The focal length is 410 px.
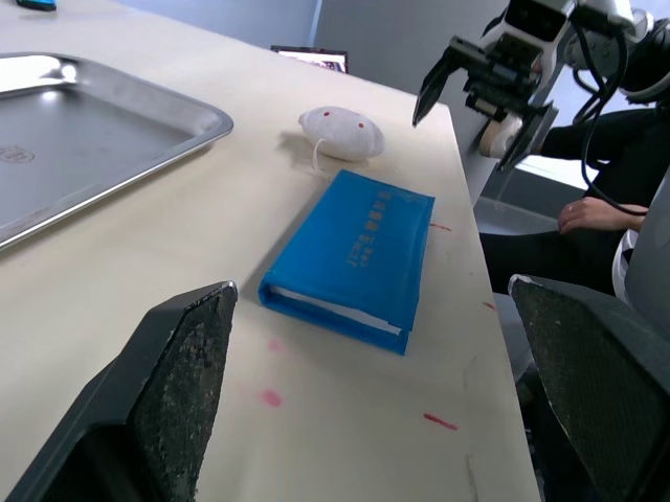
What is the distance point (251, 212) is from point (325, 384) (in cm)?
14.9

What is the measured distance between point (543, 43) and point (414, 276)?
231 mm

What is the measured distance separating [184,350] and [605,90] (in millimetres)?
419

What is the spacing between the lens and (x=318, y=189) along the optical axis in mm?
356

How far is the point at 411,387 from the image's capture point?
208mm

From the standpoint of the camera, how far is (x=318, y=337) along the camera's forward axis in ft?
0.725

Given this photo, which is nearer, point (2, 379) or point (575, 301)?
point (575, 301)

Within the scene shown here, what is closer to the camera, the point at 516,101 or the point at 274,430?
the point at 274,430

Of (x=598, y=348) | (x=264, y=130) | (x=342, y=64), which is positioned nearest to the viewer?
(x=598, y=348)

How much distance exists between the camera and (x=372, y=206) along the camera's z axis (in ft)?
1.021

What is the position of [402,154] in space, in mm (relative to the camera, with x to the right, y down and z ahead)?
(78, -113, 483)

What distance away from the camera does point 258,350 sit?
0.204m

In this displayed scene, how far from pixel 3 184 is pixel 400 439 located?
28.4 cm

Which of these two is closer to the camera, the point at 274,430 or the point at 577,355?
the point at 577,355

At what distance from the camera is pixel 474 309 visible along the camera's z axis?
273 mm

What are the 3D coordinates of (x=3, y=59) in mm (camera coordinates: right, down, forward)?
(-288, -166, 352)

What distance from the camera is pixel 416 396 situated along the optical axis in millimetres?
204

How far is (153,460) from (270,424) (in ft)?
0.399

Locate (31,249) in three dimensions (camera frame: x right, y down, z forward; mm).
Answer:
(-163, 0, 218)

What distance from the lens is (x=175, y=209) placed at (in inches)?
11.05

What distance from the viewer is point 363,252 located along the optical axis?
0.258 m

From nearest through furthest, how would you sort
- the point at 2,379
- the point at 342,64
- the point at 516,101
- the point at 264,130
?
the point at 2,379 < the point at 516,101 < the point at 264,130 < the point at 342,64

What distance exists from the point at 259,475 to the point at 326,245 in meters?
0.136
